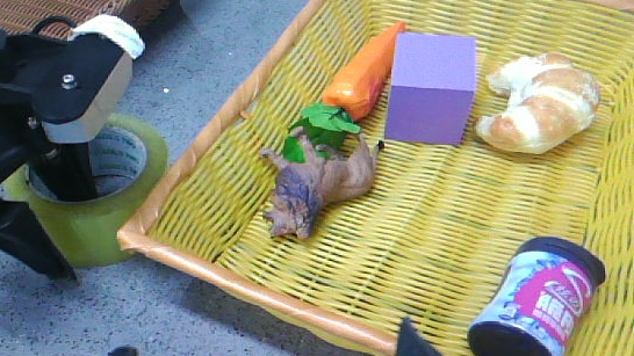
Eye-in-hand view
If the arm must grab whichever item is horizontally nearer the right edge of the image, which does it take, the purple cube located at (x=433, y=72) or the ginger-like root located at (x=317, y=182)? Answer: The purple cube.
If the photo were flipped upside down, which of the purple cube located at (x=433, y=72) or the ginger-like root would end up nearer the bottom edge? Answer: The purple cube.
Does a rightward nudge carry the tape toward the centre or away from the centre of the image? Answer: Toward the centre.
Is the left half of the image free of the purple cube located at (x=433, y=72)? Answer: Yes.
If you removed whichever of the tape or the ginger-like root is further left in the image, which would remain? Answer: The ginger-like root.
